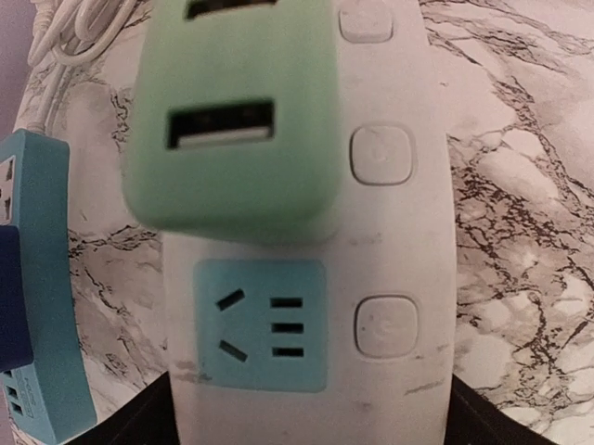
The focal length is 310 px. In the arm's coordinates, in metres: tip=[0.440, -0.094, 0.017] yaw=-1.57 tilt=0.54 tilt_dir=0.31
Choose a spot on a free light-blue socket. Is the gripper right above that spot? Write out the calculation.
Free light-blue socket: at (260, 324)
Spot straight below the gripper: (305, 391)
Gap right in the picture: about -0.005 m
Gap up in the picture: about 0.029 m
Picture right, in the arm's axes = (cos(yaw), sin(yaw)) = (cos(-1.57), sin(-1.57)) = (0.001, -1.000)
Picture up, in the arm's axes = (-sin(yaw), cos(yaw)) = (1.000, 0.001)
Move = gap right * picture right + gap up * picture up = -0.005 * (0.001, -1.000) + 0.029 * (1.000, 0.001) = (0.029, 0.005) m
Goal = tip + move = (0.440, -0.094) + (0.029, 0.005) = (0.469, -0.089) m
Distance to move = sqrt(0.029^2 + 0.005^2) = 0.029 m
Lined up (within 0.02 m)? 0.029 >= 0.02, so no
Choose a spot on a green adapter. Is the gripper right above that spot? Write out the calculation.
Green adapter: at (232, 120)
Spot straight below the gripper: (305, 391)
Gap right in the picture: about 0.000 m
Gap up in the picture: about 0.065 m
Picture right, in the arm's axes = (cos(yaw), sin(yaw)) = (cos(-1.57), sin(-1.57)) = (0.001, -1.000)
Picture up, in the arm's axes = (-sin(yaw), cos(yaw)) = (1.000, 0.001)
Move = gap right * picture right + gap up * picture up = 0.000 * (0.001, -1.000) + 0.065 * (1.000, 0.001) = (0.065, 0.000) m
Goal = tip + move = (0.440, -0.094) + (0.065, 0.000) = (0.505, -0.094) m
Distance to move = sqrt(0.065^2 + 0.000^2) = 0.065 m
Lined up (within 0.02 m)? 0.065 >= 0.02, so no
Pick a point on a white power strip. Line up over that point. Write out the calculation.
White power strip: at (399, 278)
Spot straight below the gripper: (305, 391)
Gap right in the picture: about 0.027 m
Gap up in the picture: about 0.039 m
Picture right, in the arm's axes = (cos(yaw), sin(yaw)) = (cos(-1.57), sin(-1.57)) = (0.001, -1.000)
Picture up, in the arm's axes = (-sin(yaw), cos(yaw)) = (1.000, 0.001)
Move = gap right * picture right + gap up * picture up = 0.027 * (0.001, -1.000) + 0.039 * (1.000, 0.001) = (0.039, -0.027) m
Goal = tip + move = (0.440, -0.094) + (0.039, -0.027) = (0.479, -0.121) m
Distance to move = sqrt(0.039^2 + (-0.027)^2) = 0.047 m
Lined up already (within 0.02 m)? 0.047 >= 0.02, so no
